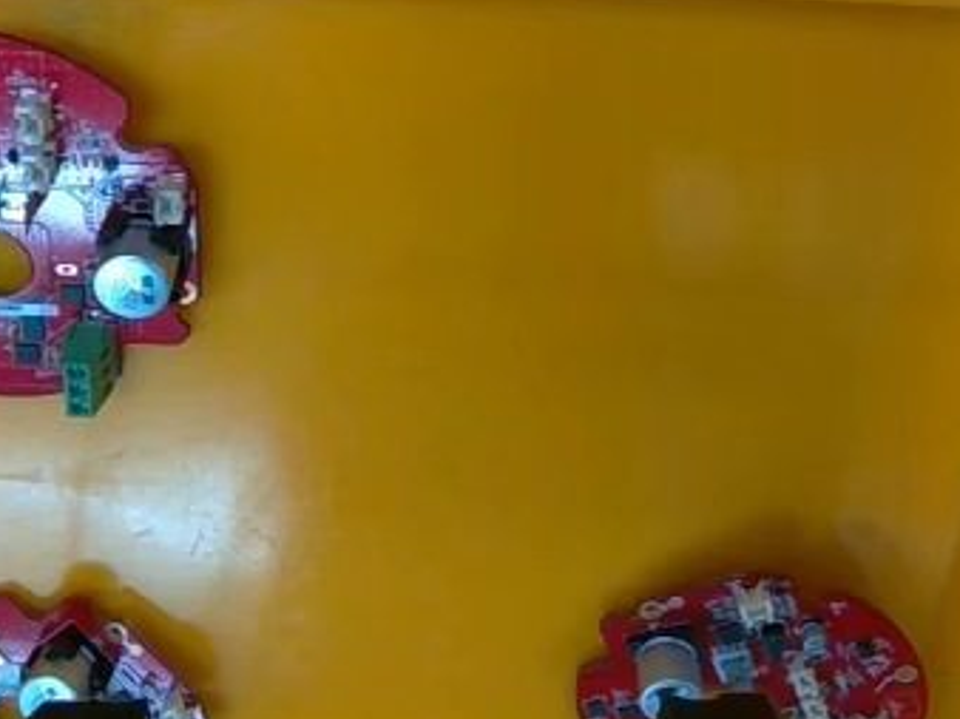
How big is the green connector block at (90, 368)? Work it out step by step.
Physical span ~ 2.0 cm
Edge pixels: (90, 322), (90, 416)
Span in pixels = 416 - 322 = 94 px
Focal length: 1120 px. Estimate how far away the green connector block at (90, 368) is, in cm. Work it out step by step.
Distance = focal length * physical span / span in pixels = 1120 * 2.0 / 94 = 23.8 cm
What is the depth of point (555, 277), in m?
0.26
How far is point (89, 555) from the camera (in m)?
0.28
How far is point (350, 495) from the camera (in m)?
0.28
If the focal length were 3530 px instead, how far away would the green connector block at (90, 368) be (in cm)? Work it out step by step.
Distance = focal length * physical span / span in pixels = 3530 * 2.0 / 94 = 75.1 cm
